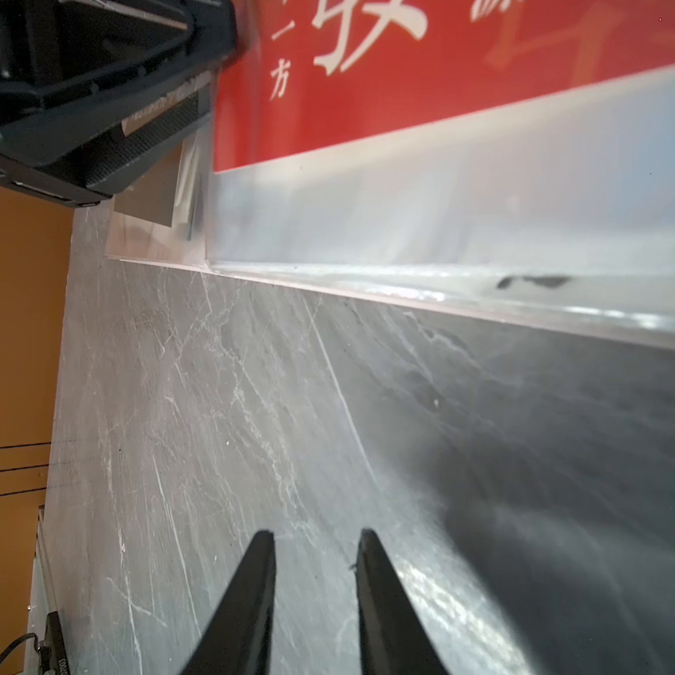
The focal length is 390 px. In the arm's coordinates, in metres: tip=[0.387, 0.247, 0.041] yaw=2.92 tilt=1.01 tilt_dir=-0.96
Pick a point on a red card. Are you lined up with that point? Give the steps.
Red card: at (362, 61)
Spot straight below the gripper: (391, 525)
Offset right in the image: about 0.011 m (as if seen from straight overhead; perspective puts the point's pixel left of the landing spot)
Offset up in the image: about 0.118 m
Image right, in the arm's axes = (cos(yaw), sin(yaw)) = (cos(2.92), sin(2.92)) = (-0.976, 0.220)
Image up, in the arm's axes = (-sin(yaw), cos(yaw)) = (-0.220, -0.976)
Move = offset right * image right + offset up * image up = 0.011 * (-0.976, 0.220) + 0.118 * (-0.220, -0.976) = (-0.037, -0.113) m
New position = tip + move = (0.387, 0.247) + (-0.037, -0.113) = (0.350, 0.134) m
Length of the move = sqrt((-0.037)^2 + (-0.113)^2) = 0.119 m
Lined up (within 0.02 m)? 0.119 >= 0.02, so no
